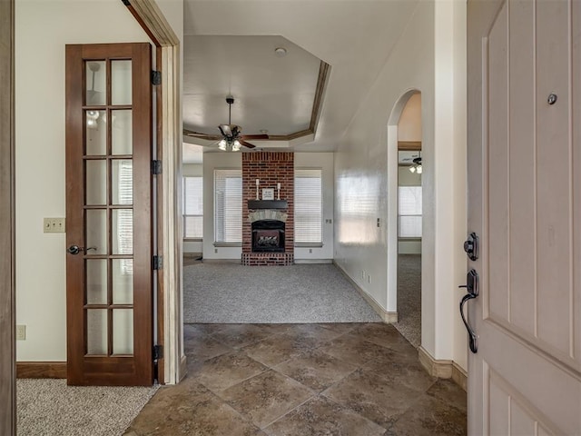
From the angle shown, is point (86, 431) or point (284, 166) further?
point (284, 166)

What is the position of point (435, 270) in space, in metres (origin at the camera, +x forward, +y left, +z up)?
(2.02, -1.03, -0.37)

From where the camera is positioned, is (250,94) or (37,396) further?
(250,94)

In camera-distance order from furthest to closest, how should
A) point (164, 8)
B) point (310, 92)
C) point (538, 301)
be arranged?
point (310, 92) → point (164, 8) → point (538, 301)

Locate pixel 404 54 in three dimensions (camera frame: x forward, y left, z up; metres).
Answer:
(2.50, -1.00, 1.43)

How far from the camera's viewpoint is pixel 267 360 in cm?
226

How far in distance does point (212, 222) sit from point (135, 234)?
17.6 ft

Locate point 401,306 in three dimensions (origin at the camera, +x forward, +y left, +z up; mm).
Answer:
(3623, -1419, -1129)

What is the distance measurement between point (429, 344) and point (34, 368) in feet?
9.39

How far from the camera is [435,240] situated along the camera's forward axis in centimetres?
202

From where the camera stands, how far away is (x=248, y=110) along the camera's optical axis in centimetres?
483

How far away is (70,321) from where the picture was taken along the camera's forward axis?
1.89 metres

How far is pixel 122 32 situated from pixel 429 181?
8.03 ft

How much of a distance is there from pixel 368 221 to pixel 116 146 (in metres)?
2.98

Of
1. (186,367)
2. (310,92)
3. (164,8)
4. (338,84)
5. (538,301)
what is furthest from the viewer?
(310,92)

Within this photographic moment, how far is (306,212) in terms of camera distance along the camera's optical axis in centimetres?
714

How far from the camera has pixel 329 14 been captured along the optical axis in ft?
7.36

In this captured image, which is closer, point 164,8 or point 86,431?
point 86,431

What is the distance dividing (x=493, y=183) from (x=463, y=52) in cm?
154

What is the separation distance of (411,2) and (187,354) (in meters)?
3.28

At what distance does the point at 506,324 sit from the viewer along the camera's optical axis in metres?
0.78

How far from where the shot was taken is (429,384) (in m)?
1.91

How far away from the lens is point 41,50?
2045 millimetres
